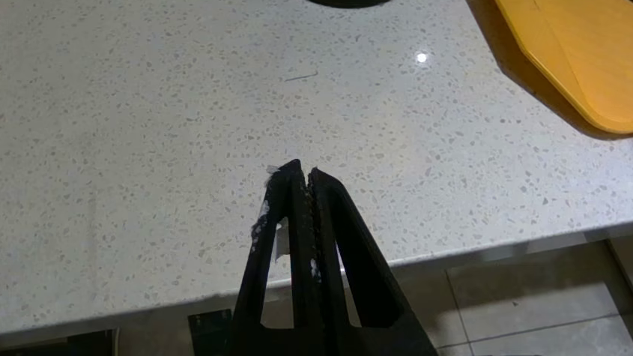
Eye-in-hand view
Question: I'd like the distance from the camera to point <181, 91>. Measure in inches. Format: JSON
Answer: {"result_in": 14.4}

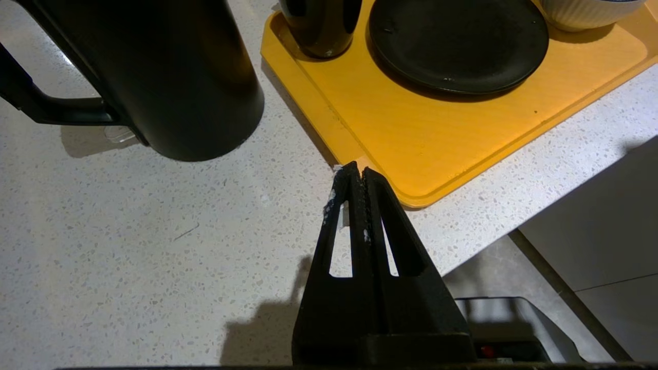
Question: I'd like the distance from the camera to point <365, 43>. Measure in inches. Format: JSON
Answer: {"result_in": 16.4}

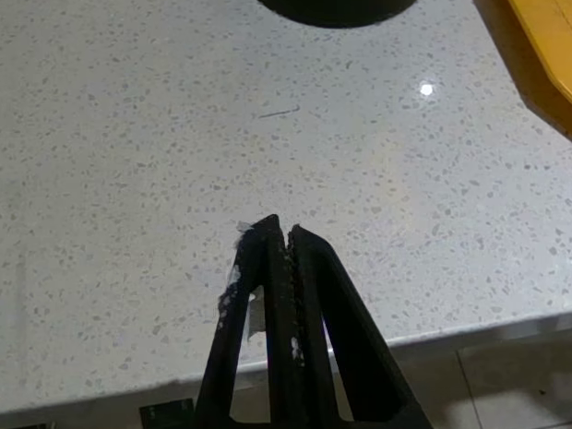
Question: I'd like the distance from the camera to point <137, 177>. Measure in inches. Format: JSON
Answer: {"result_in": 13.9}

